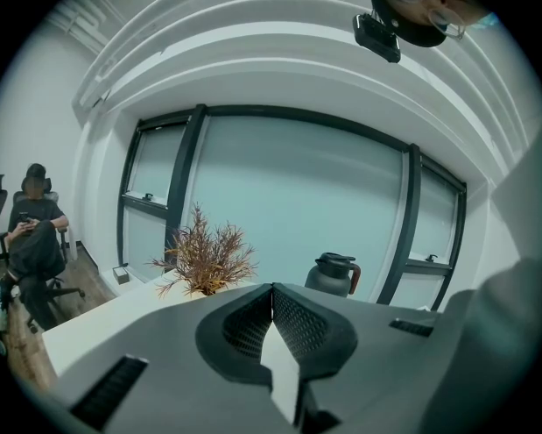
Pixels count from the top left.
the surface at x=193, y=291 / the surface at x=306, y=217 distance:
28.5 in
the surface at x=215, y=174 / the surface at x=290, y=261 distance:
32.0 in
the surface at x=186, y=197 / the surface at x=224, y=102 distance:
30.9 in
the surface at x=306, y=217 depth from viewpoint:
32.9 in
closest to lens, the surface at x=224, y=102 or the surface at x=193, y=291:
the surface at x=193, y=291
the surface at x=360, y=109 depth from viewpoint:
22.5 in
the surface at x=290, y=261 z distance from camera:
34.0 in
